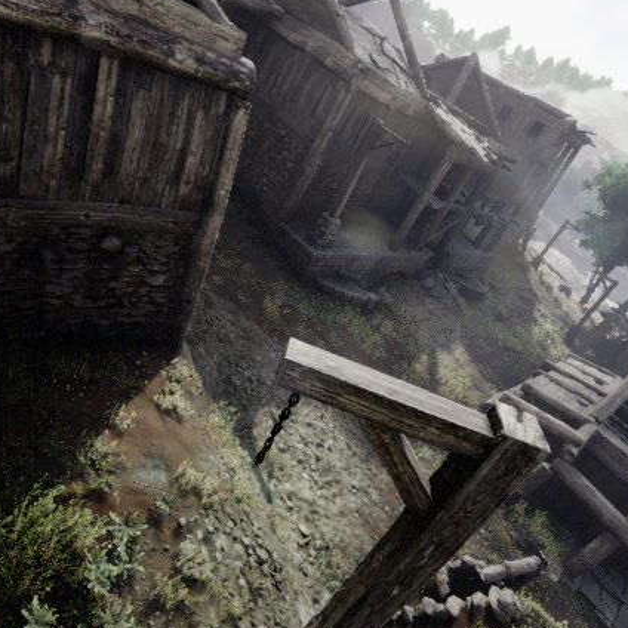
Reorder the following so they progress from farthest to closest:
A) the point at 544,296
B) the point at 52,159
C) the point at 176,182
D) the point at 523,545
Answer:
the point at 544,296 > the point at 523,545 > the point at 176,182 > the point at 52,159

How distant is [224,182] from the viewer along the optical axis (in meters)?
7.84

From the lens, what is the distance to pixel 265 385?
41.2 feet

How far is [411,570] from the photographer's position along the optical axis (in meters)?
3.12

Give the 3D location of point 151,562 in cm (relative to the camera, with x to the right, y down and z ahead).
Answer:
(-196, 300, 602)

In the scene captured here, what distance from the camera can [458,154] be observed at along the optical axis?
1860cm

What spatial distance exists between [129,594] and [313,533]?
518 centimetres

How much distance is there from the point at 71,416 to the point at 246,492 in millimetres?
3295

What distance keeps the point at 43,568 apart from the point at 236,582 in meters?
2.38

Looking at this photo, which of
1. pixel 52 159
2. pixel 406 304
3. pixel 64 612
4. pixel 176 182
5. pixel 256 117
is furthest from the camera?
pixel 406 304

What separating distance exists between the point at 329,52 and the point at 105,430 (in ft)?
46.9

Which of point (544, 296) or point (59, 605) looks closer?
point (59, 605)

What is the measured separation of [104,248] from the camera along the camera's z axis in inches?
289

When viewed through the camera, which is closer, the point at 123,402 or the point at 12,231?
the point at 12,231

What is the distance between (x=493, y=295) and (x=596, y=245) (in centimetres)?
1635

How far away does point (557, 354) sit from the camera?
83.2 feet

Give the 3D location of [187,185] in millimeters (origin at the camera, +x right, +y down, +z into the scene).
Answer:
(-2013, -2071, 7588)

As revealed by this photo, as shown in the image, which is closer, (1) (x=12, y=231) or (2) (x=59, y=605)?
(2) (x=59, y=605)

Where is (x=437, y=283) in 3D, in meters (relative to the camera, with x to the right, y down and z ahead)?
(6.22, -1.58, 23.40)

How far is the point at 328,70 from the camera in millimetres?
15953

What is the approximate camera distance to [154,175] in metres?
7.12

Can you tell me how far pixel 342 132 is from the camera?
662 inches

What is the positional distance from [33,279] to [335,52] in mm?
12979
